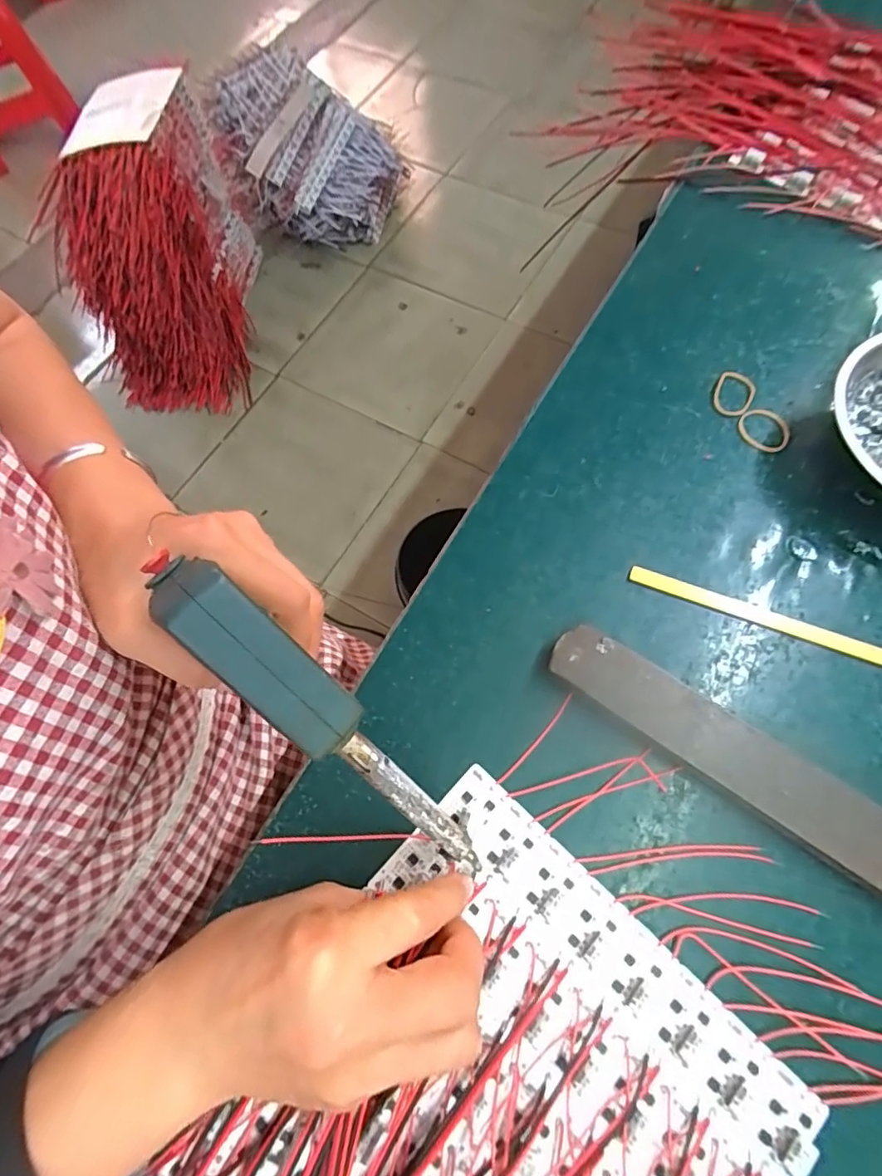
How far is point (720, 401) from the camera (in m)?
0.352
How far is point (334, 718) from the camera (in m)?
0.209
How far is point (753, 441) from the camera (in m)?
0.344
